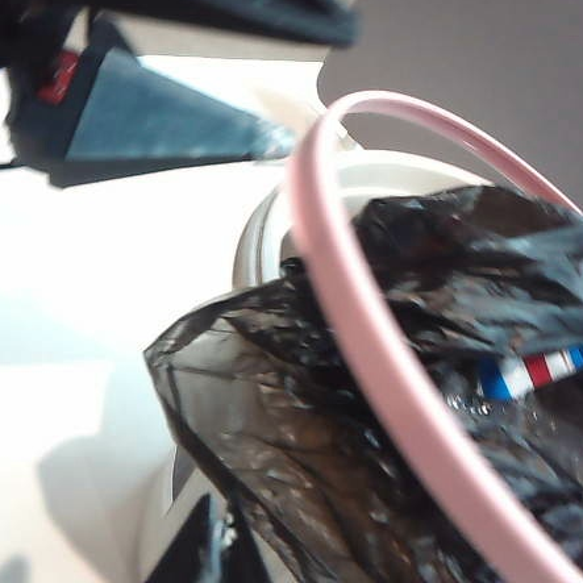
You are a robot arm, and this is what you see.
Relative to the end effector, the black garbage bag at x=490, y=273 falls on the right.
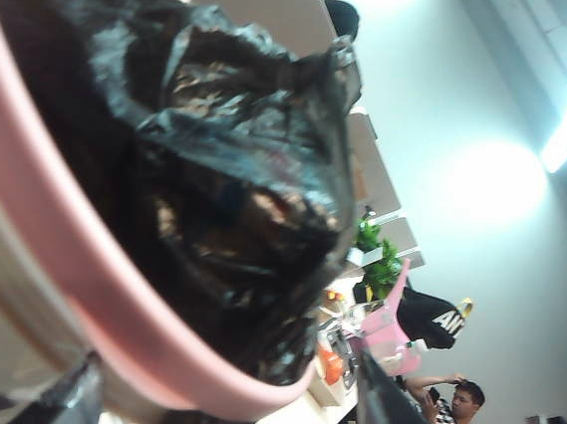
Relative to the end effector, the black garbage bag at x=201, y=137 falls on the left.
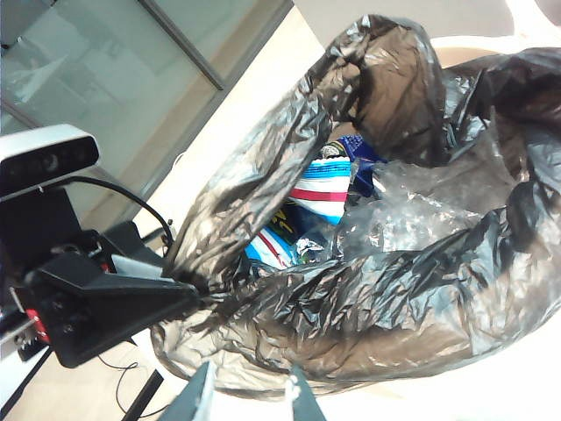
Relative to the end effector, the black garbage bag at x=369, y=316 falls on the right.
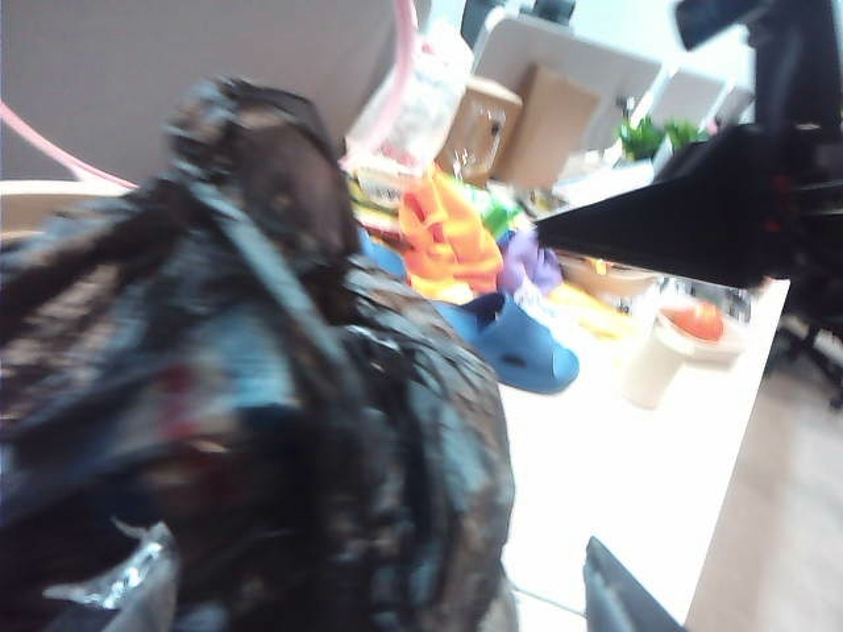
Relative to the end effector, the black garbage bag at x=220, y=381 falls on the left.
